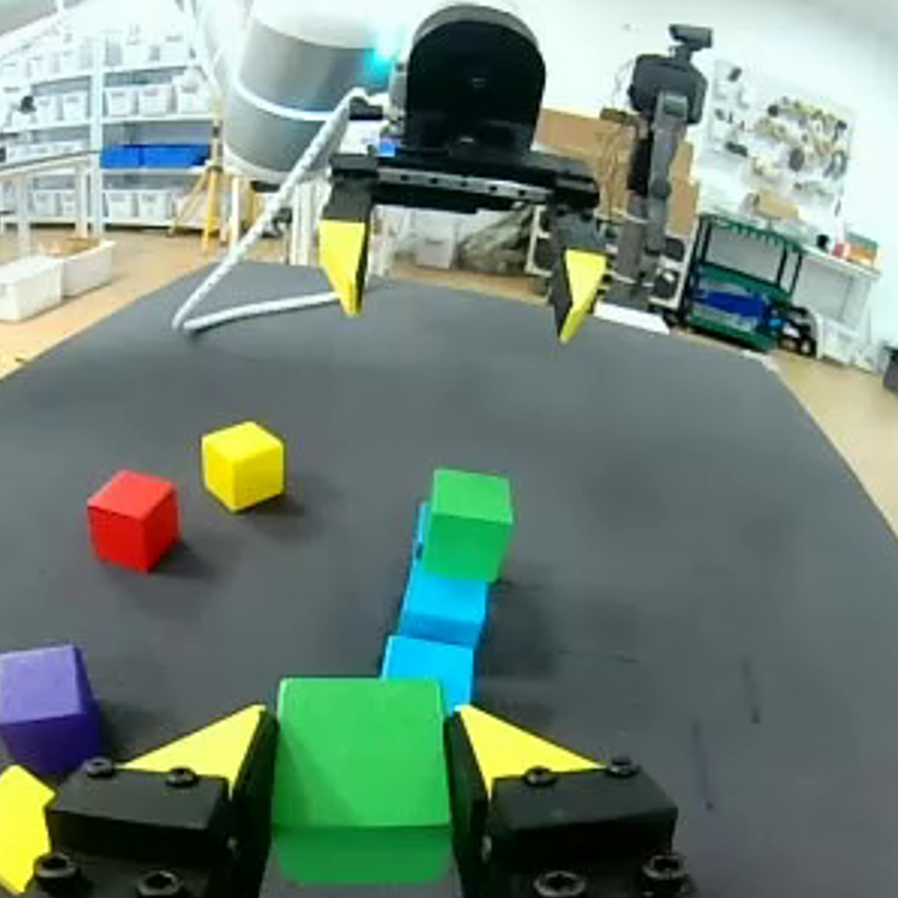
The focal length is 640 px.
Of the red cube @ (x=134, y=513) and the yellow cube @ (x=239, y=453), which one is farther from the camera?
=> The yellow cube
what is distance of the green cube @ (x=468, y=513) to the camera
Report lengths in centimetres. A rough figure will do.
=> 23 cm
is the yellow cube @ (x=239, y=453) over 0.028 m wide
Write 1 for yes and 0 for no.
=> 1
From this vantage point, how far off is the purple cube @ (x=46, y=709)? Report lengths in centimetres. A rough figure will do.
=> 16 cm
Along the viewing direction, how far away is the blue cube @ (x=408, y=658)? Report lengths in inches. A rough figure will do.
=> 8 in
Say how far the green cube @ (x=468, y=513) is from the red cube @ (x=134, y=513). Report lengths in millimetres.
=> 137 mm
